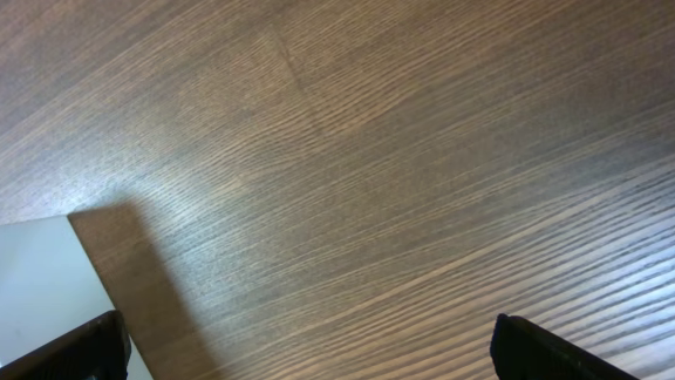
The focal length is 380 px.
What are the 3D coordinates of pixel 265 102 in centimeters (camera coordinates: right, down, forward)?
(-5.6, -6.8, 29.3)

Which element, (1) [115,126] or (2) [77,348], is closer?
(2) [77,348]

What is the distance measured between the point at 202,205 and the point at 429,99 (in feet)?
0.641

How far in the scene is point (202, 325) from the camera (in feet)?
1.030

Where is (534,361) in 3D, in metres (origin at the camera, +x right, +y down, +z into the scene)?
(0.041, 0.036, 0.080)

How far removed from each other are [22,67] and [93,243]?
16.8 centimetres

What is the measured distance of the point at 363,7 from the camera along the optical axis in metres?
0.278

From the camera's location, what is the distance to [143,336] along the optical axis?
12.68 inches

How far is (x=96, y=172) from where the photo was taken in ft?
1.042

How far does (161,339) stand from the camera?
0.320 metres

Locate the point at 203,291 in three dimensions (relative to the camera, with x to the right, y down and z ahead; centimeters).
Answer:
(-11.2, 8.4, 31.1)

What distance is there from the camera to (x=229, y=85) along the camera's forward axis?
0.296 meters

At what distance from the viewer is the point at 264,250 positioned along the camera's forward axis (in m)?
0.302

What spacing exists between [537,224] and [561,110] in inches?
3.14

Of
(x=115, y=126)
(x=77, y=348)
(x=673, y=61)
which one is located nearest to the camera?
(x=77, y=348)

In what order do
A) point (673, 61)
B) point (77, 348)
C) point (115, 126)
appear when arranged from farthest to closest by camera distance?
point (115, 126), point (673, 61), point (77, 348)

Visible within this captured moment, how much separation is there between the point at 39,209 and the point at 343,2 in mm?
319

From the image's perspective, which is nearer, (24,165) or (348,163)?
(348,163)

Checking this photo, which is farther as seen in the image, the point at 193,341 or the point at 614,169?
the point at 193,341

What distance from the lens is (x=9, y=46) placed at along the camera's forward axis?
1.052ft

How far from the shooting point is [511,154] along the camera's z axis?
10.70 inches

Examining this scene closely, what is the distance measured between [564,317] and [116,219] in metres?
0.360

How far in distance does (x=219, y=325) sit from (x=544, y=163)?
0.912 feet
